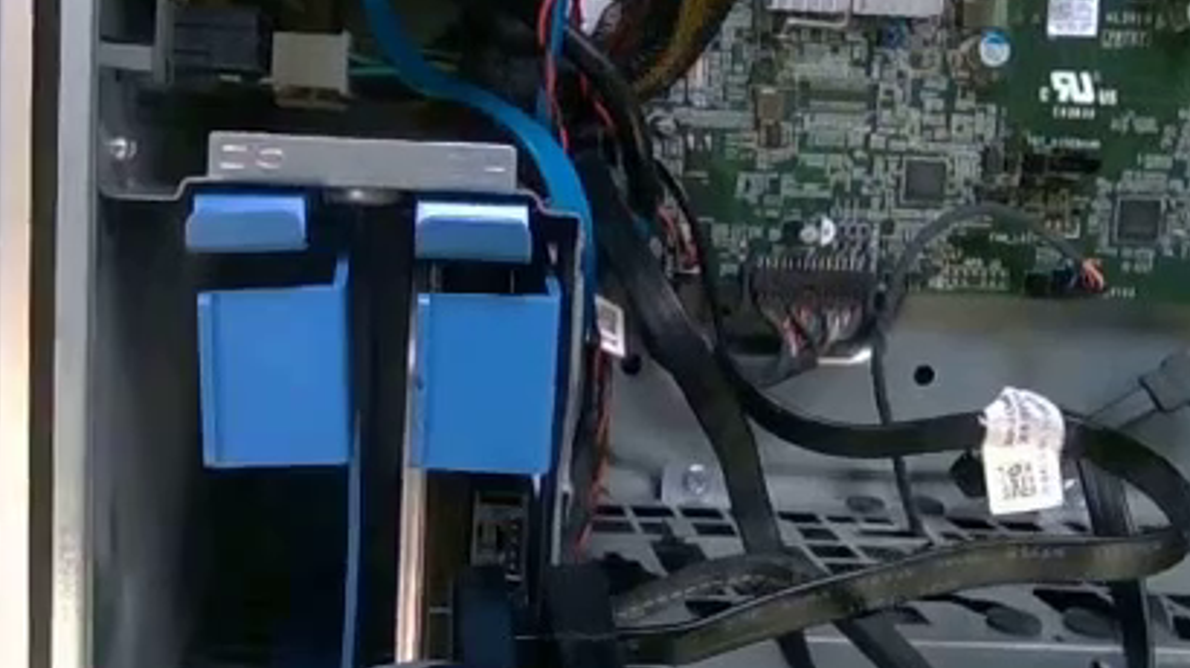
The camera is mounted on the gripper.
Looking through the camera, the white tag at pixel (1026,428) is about 19 centimeters away.
